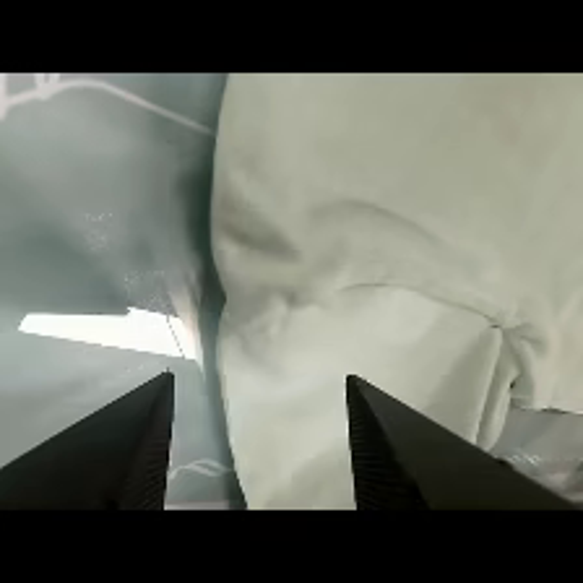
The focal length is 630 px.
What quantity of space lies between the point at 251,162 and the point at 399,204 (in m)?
0.065

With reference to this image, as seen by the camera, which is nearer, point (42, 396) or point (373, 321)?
point (42, 396)

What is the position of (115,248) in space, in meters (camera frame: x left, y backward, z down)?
(0.040, -0.160, -0.014)

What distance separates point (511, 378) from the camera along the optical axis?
34.6cm

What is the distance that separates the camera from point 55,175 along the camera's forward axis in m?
0.141

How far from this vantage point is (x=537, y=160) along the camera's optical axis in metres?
0.240

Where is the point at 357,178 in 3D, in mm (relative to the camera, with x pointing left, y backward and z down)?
(-27, -193, -38)

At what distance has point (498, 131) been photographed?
0.714 feet

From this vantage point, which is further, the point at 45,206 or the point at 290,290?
the point at 290,290

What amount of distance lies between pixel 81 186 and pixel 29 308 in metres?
0.035

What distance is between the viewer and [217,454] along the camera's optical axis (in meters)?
0.237

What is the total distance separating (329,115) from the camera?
0.566ft

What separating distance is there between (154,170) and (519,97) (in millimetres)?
134

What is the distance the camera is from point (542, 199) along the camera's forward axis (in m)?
0.258

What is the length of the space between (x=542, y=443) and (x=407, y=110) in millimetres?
342

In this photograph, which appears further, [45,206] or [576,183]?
[576,183]

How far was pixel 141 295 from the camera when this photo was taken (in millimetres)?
173

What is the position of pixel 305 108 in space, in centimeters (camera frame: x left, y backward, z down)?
(-0.9, -16.7, -5.2)

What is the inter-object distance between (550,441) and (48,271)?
16.17 inches

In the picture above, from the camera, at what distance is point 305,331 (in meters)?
0.218

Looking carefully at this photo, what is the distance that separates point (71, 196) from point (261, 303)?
7.1cm
